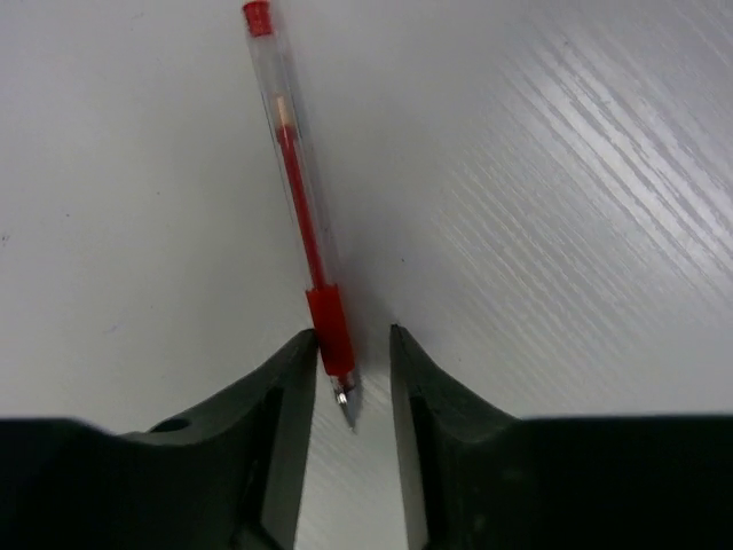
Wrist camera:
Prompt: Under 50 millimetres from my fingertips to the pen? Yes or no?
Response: no

